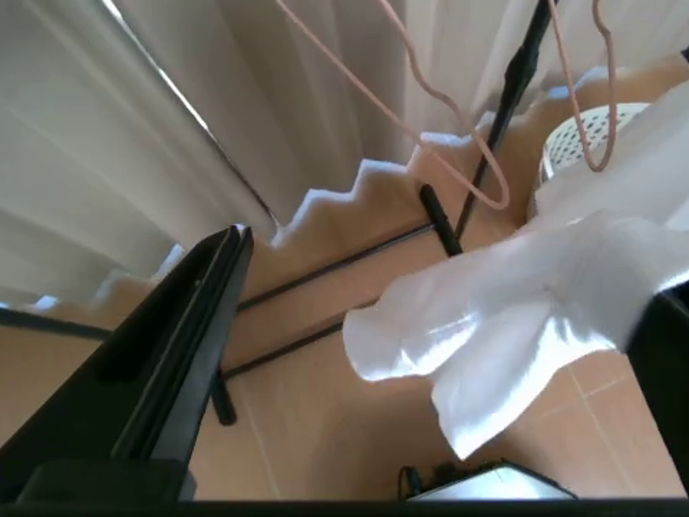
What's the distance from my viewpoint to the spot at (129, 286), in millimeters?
Looks like 1378 mm.

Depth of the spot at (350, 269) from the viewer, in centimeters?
Approximately 131.6 cm.

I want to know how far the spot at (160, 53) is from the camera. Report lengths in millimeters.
Depth: 670 mm.

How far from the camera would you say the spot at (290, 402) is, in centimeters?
It's 124.4 cm away.

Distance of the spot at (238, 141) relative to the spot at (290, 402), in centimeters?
My estimate is 68.5 cm.

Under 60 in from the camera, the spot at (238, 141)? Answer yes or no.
yes

